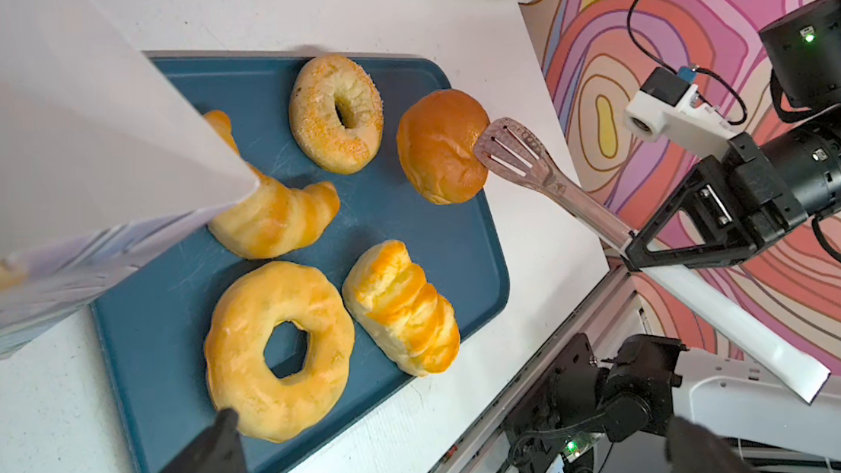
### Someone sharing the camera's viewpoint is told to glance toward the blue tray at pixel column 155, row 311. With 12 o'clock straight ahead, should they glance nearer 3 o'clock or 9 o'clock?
9 o'clock

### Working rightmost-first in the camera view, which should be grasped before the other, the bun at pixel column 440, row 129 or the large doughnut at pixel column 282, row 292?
the bun

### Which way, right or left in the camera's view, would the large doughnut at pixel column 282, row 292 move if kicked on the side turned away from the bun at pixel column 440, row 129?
right

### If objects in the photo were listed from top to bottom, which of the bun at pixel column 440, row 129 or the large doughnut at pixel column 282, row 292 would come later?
the large doughnut

